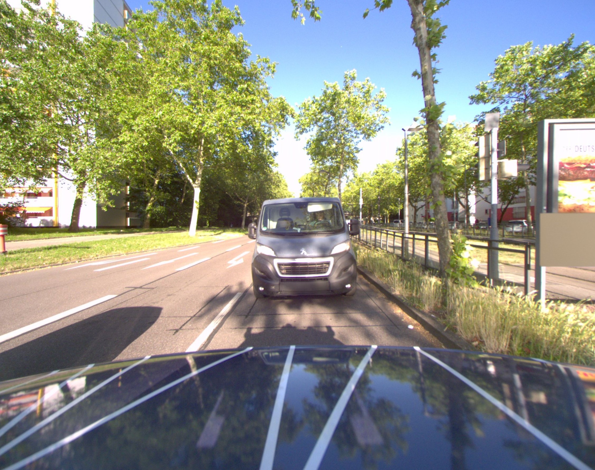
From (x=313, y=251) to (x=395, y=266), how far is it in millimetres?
4506

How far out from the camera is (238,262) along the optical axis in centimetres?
1064

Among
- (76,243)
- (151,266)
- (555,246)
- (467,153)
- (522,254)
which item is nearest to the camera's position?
(555,246)

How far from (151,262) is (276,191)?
3915cm

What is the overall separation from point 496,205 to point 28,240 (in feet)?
77.6

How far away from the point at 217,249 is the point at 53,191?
121ft

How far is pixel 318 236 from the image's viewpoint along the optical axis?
16.3ft

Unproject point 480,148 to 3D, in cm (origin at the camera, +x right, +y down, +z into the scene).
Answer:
(436, -207, 580)

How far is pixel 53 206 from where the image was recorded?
32940 millimetres

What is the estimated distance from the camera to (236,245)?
1872cm

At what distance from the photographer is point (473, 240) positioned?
1676 centimetres

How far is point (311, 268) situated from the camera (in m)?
4.14

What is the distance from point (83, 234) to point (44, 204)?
76.7ft

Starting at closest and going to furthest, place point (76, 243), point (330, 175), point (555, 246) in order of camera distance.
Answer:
point (555, 246), point (76, 243), point (330, 175)

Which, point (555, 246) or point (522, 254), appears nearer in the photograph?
point (555, 246)

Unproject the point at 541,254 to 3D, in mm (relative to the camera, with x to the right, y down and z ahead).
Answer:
(3274, 260, 3345)

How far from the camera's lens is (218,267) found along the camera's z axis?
959cm

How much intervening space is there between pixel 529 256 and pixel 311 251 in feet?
10.4

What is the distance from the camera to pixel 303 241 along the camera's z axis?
15.5 ft

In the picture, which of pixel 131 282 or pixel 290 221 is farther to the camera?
pixel 131 282

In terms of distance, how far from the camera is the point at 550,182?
3274 millimetres

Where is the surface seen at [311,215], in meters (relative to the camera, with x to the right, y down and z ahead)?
(0.27, -0.43, 5.38)

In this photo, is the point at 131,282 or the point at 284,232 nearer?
the point at 284,232
